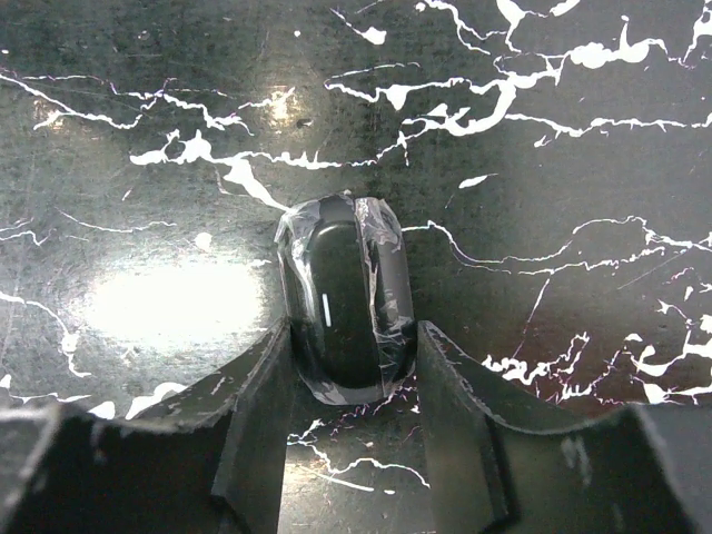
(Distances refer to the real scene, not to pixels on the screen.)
[request] The spot at pixel (560,38) to the spot at pixel (366,174), how far?
[reply] Just about 8.3 centimetres.
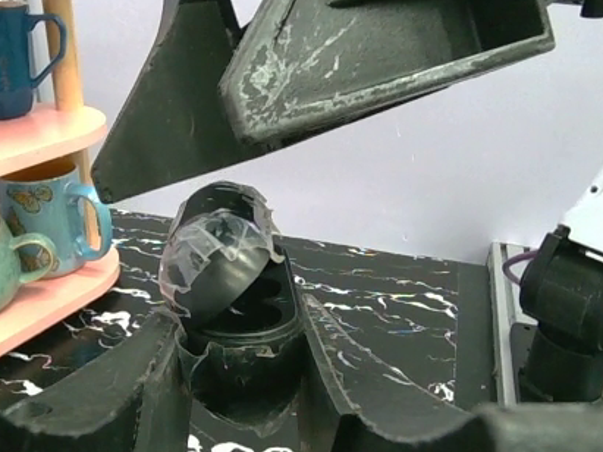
[request] The spot at pixel (368,217) to the spot at pixel (511,19), how far?
[reply] Just about 69.7 centimetres.
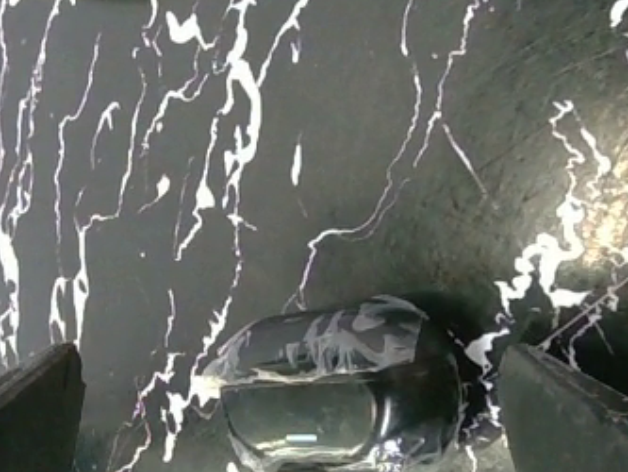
[request] The spot at pixel (419,99) to the spot at pixel (76,269), how far?
[reply] Just about 16.3 centimetres.
